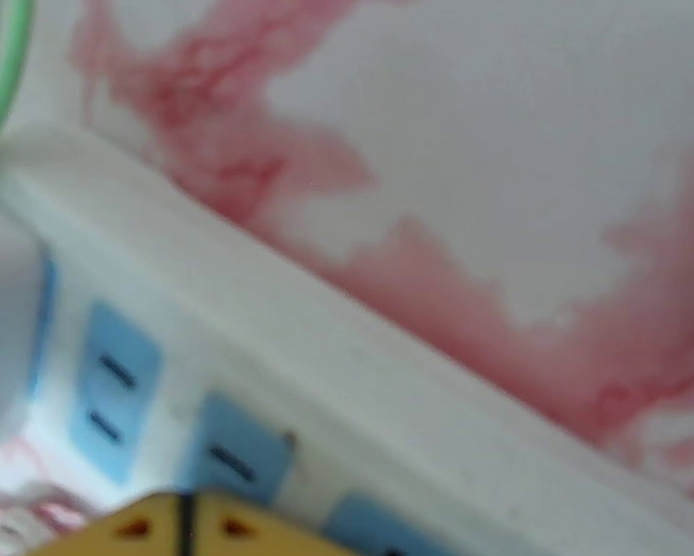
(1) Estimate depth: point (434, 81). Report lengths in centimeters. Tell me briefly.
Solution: Roughly 9.2 cm from the viewpoint.
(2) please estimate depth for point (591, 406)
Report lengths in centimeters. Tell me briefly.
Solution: Somewhere near 9.4 cm.
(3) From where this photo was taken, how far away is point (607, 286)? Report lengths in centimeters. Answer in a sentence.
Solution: The depth is 8.8 cm.
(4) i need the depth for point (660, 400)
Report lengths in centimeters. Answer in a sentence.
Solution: I'd estimate 8.8 cm.
